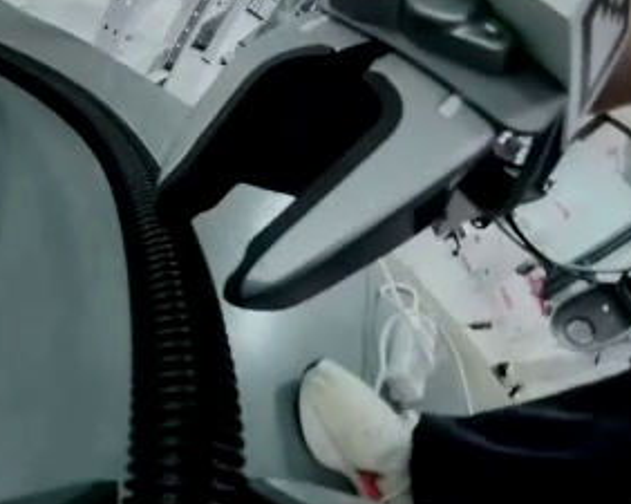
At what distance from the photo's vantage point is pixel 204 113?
139 millimetres

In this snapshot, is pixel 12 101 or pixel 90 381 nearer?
pixel 90 381

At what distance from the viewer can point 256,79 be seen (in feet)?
0.45

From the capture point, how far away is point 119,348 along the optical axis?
227 millimetres

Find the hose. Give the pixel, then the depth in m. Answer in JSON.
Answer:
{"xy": [171, 328], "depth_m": 0.091}

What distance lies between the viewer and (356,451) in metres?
0.30

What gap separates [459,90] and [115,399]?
26.2cm

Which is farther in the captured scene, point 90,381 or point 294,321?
point 294,321

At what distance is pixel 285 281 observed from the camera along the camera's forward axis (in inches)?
3.78

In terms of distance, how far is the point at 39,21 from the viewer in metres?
0.41

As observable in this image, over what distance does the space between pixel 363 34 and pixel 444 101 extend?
0.149 feet

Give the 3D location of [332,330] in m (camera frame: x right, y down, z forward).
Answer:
(0.025, 0.103, 0.462)

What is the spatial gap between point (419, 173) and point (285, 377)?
29.7 cm

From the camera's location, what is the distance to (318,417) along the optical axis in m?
0.31

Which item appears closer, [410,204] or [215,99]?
[410,204]

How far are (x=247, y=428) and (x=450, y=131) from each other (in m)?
0.27

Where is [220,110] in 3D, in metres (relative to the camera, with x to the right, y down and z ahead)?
(-0.036, -0.060, 0.136)

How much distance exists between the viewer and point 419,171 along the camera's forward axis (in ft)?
0.32
